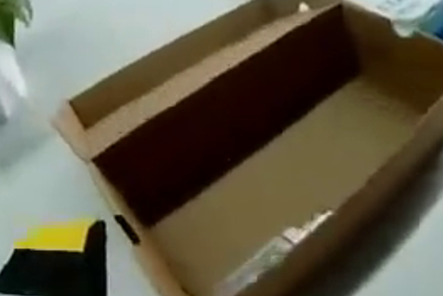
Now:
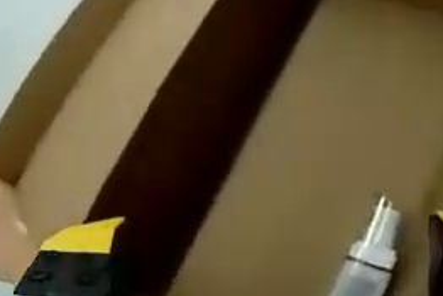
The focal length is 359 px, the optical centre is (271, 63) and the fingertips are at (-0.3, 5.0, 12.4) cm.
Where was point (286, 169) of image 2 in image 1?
[269, 174]
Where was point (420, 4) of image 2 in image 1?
[402, 96]
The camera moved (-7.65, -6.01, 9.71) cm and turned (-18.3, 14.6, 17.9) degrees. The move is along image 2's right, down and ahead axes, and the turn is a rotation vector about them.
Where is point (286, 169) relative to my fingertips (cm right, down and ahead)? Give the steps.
In image 1: (269, 174)
Lens distortion: small
With the camera's turn undone = (269, 174) rotated by (18.3, -14.6, -17.9) degrees = (195, 68)
Parallax in y = 68 − 169 = -101 px
Pixels from centre = 68 − 63 = 5 px
Depth = (focal length × move down − pixels from centre × move ahead) / parallax = (359 × (-6.01) − 5 × 9.71) / (-101) = (-2157.59 − 48.55) / (-101) = -2206.14 / (-101) = 21.8 cm
Right of the camera ≈ 0.9 cm
Down from the camera ≈ 6.7 cm
Offset = (right, down, depth) − fingertips = (0.9, 6.7, 21.8) − (-0.3, 5.0, 12.4) = (1.2, 1.7, 9.4) cm
Between the fingers? no
